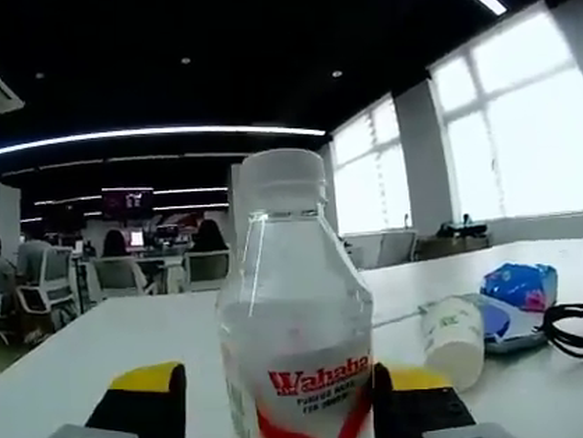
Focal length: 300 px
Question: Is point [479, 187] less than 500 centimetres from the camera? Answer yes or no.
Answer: yes

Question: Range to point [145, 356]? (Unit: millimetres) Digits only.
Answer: 364

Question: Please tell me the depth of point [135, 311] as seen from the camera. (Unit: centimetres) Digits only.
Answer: 66.5

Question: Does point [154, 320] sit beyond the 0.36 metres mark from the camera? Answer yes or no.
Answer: yes

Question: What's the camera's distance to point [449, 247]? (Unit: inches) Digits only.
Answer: 92.5

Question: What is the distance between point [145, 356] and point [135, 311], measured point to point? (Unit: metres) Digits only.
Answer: 0.358

